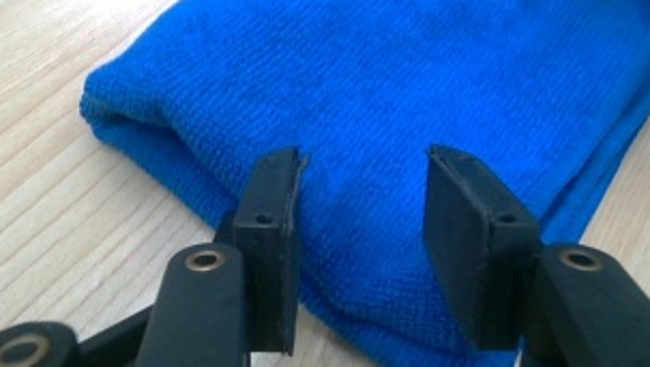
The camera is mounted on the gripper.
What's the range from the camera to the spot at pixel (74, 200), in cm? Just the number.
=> 14
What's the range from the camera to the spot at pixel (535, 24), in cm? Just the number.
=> 16
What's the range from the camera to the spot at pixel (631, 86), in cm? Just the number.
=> 15
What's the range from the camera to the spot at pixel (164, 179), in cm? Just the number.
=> 14
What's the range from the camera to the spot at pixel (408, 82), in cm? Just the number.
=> 14
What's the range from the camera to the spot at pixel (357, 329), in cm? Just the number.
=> 12
